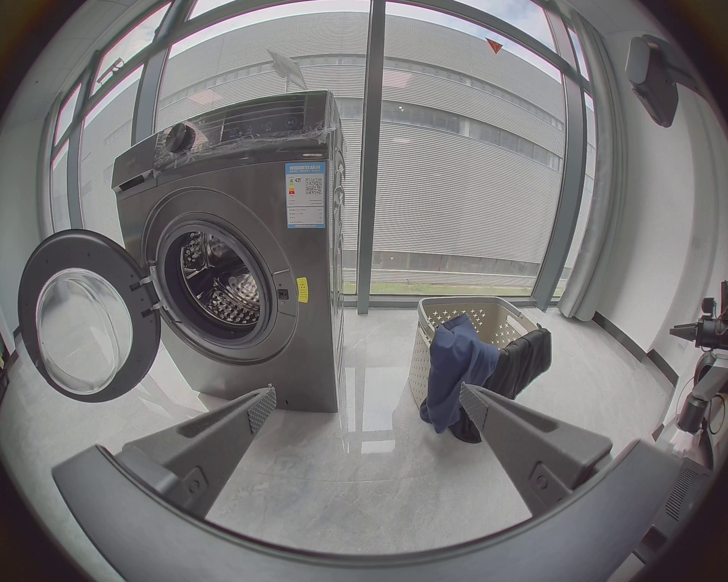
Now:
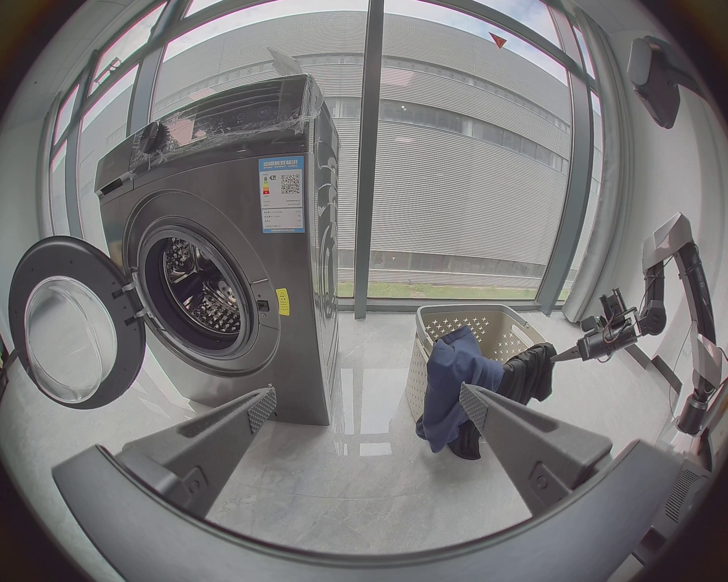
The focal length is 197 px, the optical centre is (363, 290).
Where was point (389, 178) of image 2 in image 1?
[386, 178]
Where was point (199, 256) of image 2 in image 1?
[210, 253]
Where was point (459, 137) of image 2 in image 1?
[456, 137]
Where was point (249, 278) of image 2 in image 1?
[271, 268]
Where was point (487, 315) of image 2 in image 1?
[484, 307]
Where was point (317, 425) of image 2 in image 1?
[326, 412]
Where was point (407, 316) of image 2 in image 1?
[408, 311]
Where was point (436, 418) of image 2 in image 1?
[439, 398]
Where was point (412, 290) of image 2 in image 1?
[411, 290]
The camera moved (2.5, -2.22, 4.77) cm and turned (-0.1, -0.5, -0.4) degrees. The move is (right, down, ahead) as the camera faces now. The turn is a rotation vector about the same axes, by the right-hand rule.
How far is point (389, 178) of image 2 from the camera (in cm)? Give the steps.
In image 1: (386, 178)
Lens distortion: too large to triangulate
Depth by eye ≈ 94.8 cm
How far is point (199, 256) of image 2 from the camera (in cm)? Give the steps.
In image 1: (210, 253)
Lens distortion: too large to triangulate
Depth by eye ≈ 53.8 cm
